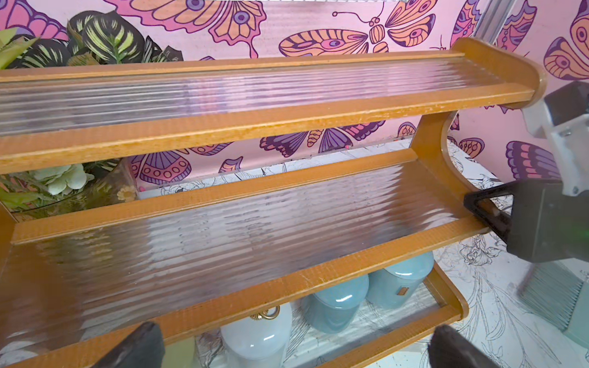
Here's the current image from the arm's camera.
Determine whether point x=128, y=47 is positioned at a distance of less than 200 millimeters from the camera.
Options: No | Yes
No
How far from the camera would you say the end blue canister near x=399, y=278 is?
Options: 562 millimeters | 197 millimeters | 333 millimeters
333 millimeters
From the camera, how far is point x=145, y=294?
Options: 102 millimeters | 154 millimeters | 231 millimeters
231 millimeters
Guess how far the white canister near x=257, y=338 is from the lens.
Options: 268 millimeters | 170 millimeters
268 millimeters
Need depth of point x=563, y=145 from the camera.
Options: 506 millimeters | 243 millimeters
243 millimeters
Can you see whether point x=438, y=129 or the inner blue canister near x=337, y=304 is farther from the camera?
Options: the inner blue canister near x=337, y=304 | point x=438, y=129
point x=438, y=129
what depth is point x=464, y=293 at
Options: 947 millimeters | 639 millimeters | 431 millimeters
431 millimeters
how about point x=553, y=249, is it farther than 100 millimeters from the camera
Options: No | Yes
Yes
